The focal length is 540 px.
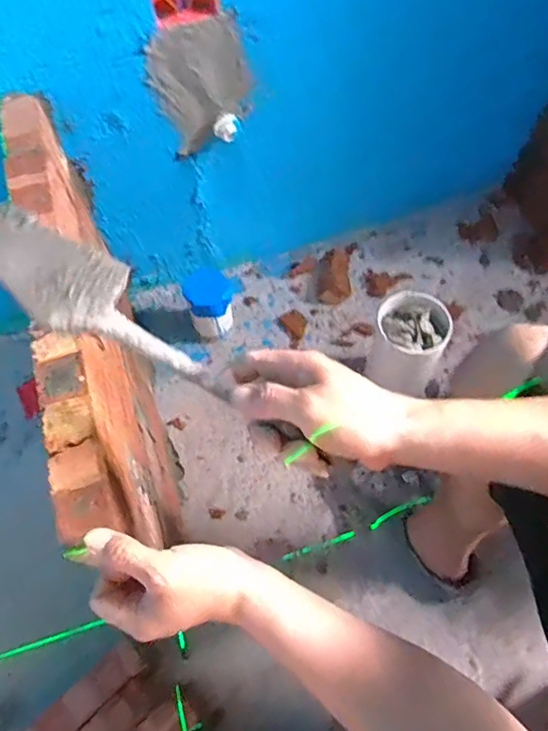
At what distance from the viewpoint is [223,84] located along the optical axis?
2.444 ft

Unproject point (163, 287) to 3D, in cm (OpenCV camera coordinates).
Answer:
(-21.7, -15.2, 105.6)

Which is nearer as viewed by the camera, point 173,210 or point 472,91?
point 173,210

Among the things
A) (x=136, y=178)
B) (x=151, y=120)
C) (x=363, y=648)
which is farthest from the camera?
(x=136, y=178)

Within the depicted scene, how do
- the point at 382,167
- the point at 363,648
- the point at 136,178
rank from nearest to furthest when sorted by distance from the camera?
1. the point at 363,648
2. the point at 136,178
3. the point at 382,167

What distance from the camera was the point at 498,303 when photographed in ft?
3.427

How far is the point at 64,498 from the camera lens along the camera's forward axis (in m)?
0.433

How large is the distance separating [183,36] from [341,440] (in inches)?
22.42

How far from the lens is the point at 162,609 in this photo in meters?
0.389

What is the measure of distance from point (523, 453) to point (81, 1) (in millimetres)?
652

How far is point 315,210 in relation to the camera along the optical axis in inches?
49.31

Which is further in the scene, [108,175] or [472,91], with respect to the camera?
[472,91]

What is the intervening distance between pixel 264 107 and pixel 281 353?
0.878m

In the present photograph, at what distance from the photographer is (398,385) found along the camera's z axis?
85.4 cm

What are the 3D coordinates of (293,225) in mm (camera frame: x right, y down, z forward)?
(45, -327, 1263)

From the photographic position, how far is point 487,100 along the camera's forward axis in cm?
103.5

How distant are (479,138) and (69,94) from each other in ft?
2.583

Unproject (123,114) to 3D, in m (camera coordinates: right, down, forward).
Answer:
(-0.206, -0.344, 0.740)

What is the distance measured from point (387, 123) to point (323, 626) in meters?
1.041

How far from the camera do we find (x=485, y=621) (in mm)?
795

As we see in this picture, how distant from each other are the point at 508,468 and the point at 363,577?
1.739 feet

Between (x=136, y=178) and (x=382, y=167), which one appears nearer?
(x=136, y=178)

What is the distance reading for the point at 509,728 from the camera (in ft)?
1.204
